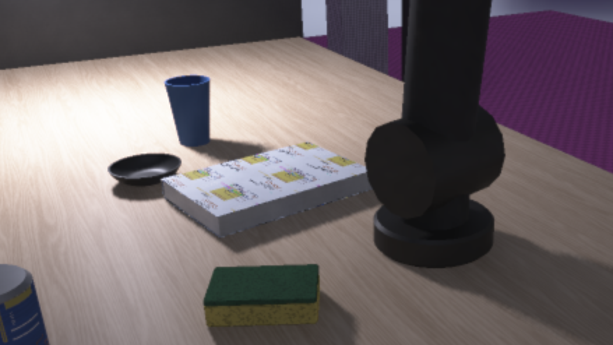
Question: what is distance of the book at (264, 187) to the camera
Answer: 97.3 cm.

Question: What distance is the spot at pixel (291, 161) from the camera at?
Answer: 106.4 cm.

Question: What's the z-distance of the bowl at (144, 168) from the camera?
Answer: 113.2 cm.

